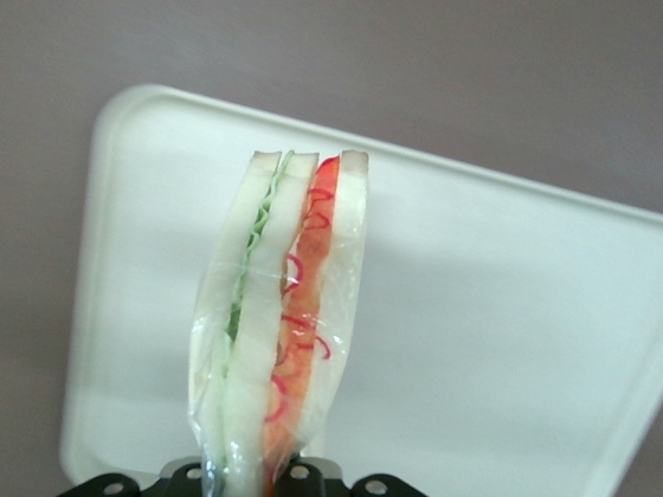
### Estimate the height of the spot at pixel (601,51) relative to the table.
0.0 centimeters

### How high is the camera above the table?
27.4 centimeters

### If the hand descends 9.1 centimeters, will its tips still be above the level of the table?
yes

